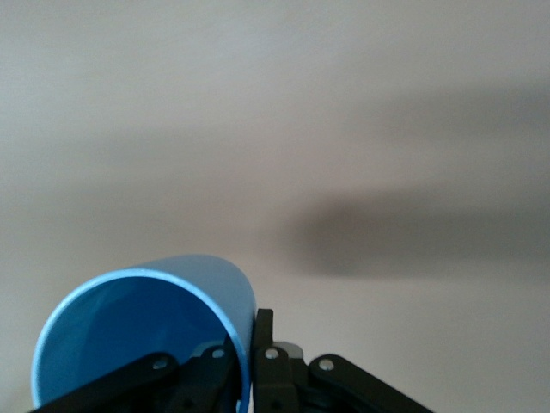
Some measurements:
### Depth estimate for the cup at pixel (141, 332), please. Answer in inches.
6.7

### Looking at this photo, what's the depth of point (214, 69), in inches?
10.2

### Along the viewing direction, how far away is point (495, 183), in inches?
9.2

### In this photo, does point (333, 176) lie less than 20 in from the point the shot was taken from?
yes

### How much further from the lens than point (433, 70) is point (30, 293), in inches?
9.5

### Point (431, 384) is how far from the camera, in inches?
12.6

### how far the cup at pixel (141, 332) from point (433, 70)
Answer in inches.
9.3

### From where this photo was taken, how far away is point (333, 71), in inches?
9.3

